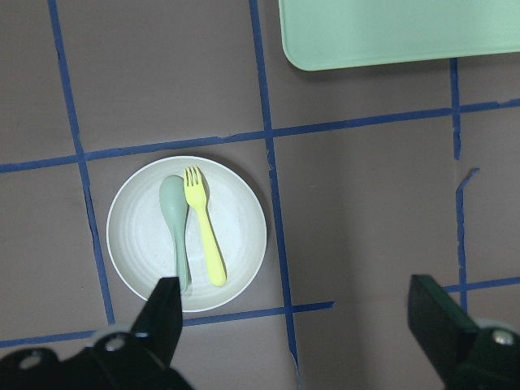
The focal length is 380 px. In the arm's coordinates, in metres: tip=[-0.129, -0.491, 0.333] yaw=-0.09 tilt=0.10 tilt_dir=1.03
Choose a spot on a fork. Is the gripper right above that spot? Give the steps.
Fork: at (193, 187)
Going straight down, the gripper lands at: (271, 193)
Error right in the image: about -0.094 m
Error up in the image: about 0.012 m
Image right, in the arm's axes = (cos(yaw), sin(yaw)) = (cos(-0.09), sin(-0.09)) = (0.996, -0.090)
Image up, in the arm's axes = (-sin(yaw), cos(yaw)) = (0.090, 0.996)
Move = error right * image right + error up * image up = -0.094 * (0.996, -0.090) + 0.012 * (0.090, 0.996) = (-0.093, 0.020) m
Target = tip + move = (-0.129, -0.491) + (-0.093, 0.020) = (-0.222, -0.471) m
Length of the move = sqrt((-0.093)^2 + 0.020^2) = 0.095 m
Lined up (within 0.02 m)? 0.095 >= 0.02, so no
